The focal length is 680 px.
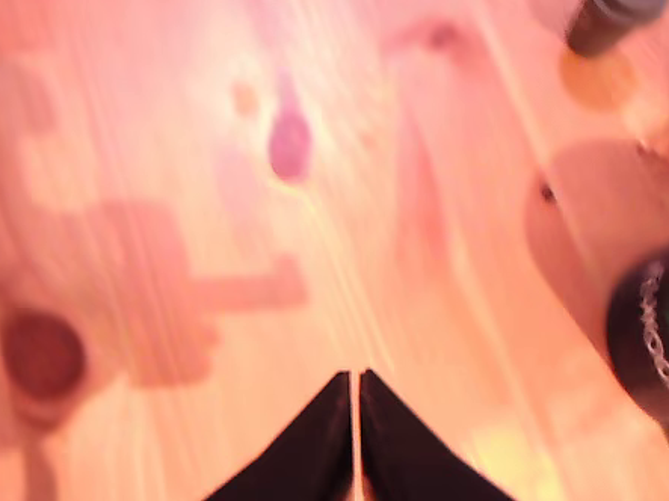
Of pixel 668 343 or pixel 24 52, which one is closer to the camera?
pixel 668 343

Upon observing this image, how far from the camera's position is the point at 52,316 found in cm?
26.5

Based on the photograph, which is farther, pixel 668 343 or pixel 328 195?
pixel 328 195

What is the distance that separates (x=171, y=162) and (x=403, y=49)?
0.393ft

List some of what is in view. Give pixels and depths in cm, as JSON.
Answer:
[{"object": "wooden table", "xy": [142, 100], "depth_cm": 29.5}]

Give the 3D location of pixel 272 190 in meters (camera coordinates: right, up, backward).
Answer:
(-0.026, 0.026, -0.290)

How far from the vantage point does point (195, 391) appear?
26.3cm

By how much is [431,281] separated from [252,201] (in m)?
0.082

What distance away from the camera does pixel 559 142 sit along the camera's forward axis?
312mm

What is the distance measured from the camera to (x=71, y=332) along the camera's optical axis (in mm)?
264

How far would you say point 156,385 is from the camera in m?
0.262

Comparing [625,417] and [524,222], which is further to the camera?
[524,222]

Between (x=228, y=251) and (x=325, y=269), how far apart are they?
41 millimetres

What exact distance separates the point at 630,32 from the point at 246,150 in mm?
176

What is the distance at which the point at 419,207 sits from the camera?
295 mm

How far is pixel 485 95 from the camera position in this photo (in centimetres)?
31.5

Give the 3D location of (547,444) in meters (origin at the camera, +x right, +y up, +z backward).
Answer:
(0.084, -0.077, -0.272)

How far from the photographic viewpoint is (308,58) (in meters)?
0.310
